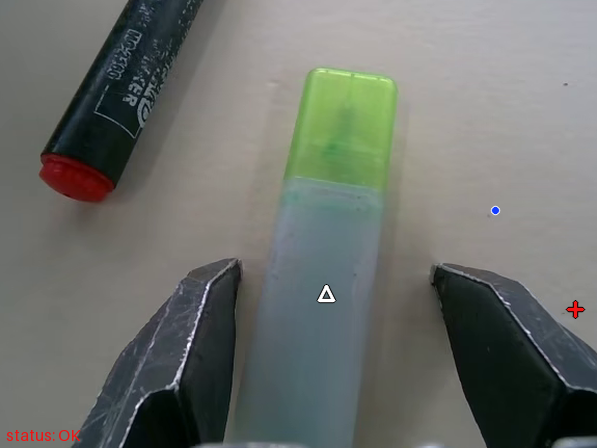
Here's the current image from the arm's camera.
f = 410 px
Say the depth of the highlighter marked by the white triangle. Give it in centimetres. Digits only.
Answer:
8.9
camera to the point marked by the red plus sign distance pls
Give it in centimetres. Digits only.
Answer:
10.1
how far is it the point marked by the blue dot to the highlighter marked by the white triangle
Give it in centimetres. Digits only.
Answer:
5.5
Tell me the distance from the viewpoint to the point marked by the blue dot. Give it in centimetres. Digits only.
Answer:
10.9
